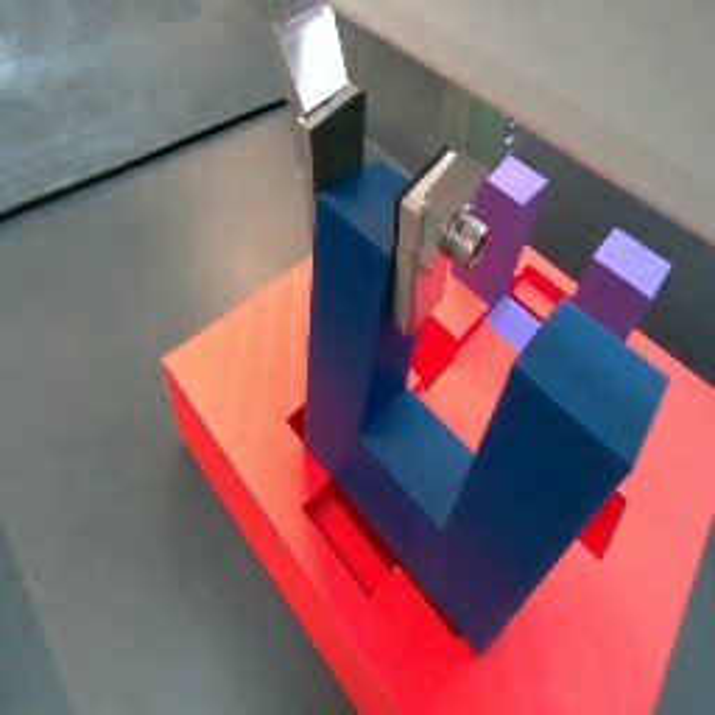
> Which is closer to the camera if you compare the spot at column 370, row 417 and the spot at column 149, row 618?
spot at column 370, row 417
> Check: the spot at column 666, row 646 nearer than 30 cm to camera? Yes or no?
yes
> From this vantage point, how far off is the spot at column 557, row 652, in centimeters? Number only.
17.0
